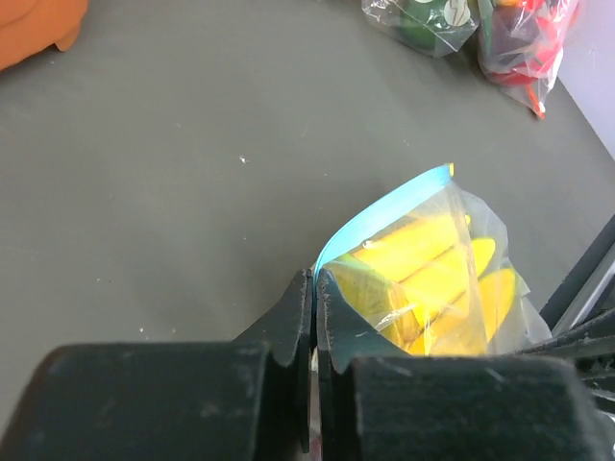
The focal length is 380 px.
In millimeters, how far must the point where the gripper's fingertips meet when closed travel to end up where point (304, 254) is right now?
173

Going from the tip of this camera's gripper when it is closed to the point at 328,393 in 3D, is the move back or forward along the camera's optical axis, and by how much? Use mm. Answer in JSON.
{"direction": "back", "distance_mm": 101}

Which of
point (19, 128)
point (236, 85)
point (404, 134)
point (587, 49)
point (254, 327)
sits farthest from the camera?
point (587, 49)

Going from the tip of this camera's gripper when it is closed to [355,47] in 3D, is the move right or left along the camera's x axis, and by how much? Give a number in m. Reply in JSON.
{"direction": "right", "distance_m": 0.046}

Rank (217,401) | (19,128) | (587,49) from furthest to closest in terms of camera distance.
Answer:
(587,49)
(19,128)
(217,401)

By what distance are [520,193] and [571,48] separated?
298 mm

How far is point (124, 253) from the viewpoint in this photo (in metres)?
0.267

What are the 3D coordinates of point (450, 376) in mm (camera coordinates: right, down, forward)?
(12, 13, 32)

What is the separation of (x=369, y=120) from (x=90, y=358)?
0.388 meters

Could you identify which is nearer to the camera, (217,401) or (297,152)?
(217,401)

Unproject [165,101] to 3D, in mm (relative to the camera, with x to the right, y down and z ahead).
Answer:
(-122, -108, 309)

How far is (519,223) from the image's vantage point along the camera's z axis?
0.441 meters

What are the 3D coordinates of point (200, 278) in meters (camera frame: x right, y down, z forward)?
(-0.085, 0.036, 0.284)

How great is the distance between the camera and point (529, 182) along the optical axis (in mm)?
470

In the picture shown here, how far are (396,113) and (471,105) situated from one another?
0.401 ft

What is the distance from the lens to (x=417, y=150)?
0.407 meters

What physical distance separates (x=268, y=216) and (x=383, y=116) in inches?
7.01

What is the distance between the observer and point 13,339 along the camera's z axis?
23.0 centimetres

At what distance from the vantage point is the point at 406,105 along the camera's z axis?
1.376 ft

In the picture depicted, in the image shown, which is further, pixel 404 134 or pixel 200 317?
pixel 404 134

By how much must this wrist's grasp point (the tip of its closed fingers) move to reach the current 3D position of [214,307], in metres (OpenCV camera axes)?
(-0.074, 0.039, 0.133)

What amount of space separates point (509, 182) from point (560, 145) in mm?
138

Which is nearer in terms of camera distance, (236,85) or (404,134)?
(236,85)

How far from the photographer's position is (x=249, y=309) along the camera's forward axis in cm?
29.2

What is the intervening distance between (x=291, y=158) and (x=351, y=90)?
0.369 ft

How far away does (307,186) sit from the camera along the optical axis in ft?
1.119

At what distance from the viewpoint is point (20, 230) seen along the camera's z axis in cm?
24.6
